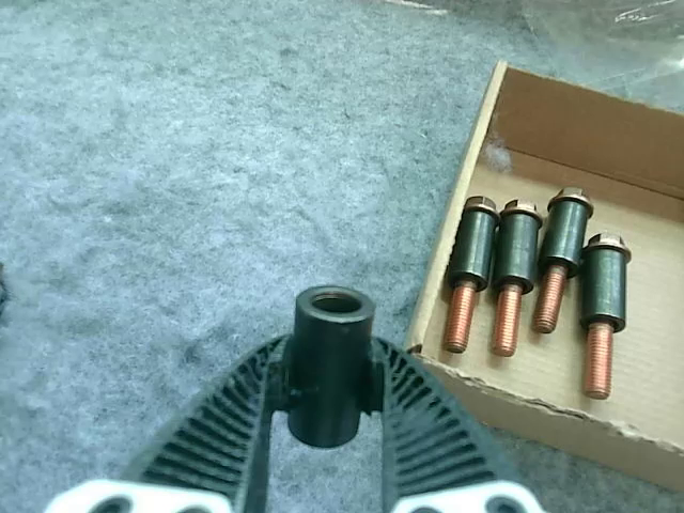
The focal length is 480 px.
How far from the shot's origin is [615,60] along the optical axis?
1.010 ft

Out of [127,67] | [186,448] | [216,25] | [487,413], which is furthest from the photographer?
[216,25]

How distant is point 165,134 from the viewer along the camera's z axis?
0.254 m

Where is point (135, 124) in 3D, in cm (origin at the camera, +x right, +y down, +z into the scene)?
(-11.6, -7.0, 25.6)

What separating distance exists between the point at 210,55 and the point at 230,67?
0.056 feet

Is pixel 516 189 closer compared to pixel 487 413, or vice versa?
pixel 487 413

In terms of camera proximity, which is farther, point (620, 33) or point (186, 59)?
point (620, 33)

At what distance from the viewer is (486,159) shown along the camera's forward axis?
0.254 m

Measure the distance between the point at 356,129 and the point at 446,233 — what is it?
0.383 feet

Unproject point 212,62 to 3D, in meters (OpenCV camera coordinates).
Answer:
(-0.084, -0.115, 0.286)

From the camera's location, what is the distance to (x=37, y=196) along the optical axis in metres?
0.230

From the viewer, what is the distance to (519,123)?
248mm

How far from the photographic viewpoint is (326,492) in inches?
6.85

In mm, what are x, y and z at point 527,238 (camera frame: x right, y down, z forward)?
(77, -8, 214)

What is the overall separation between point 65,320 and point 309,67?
190 millimetres

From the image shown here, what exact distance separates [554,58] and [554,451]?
0.243m

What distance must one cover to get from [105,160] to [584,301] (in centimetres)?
23.7

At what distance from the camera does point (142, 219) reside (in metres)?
0.226

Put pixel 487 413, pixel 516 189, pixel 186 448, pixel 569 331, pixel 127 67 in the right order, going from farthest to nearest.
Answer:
pixel 127 67
pixel 516 189
pixel 569 331
pixel 487 413
pixel 186 448

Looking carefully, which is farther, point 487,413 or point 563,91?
point 563,91

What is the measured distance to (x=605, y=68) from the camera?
11.95 inches

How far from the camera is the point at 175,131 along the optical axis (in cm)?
25.6

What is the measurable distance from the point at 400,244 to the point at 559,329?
8.0 cm
